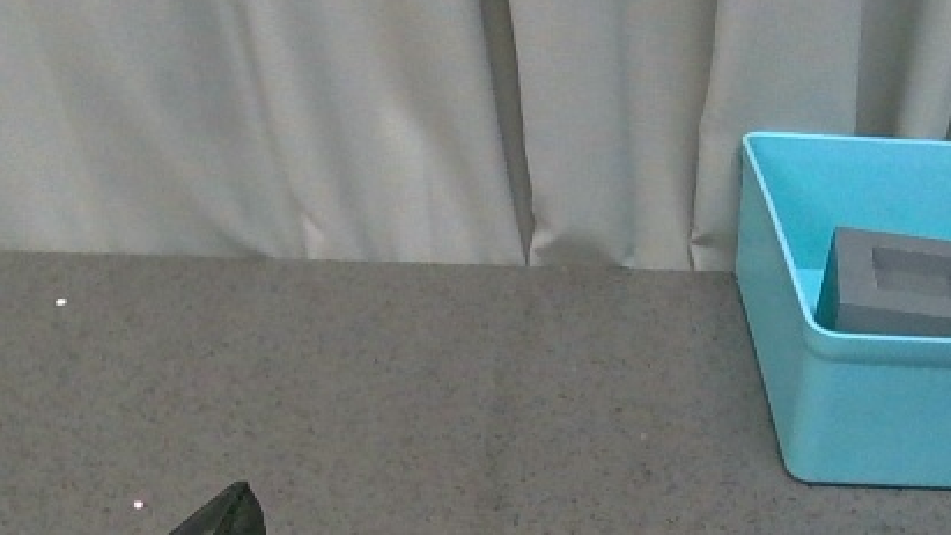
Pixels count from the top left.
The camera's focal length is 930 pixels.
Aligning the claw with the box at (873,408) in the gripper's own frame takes 14.8 centimeters right and 19.0 centimeters down.
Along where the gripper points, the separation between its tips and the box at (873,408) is 29.4 centimeters.
